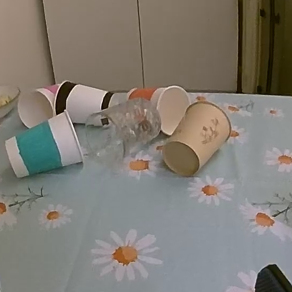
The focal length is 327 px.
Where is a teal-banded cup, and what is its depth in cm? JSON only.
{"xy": [44, 151], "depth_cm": 40.0}
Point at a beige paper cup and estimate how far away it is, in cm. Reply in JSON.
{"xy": [196, 146], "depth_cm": 37.2}
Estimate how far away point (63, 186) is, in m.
0.407
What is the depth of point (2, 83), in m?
1.332
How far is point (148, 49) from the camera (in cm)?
158.7
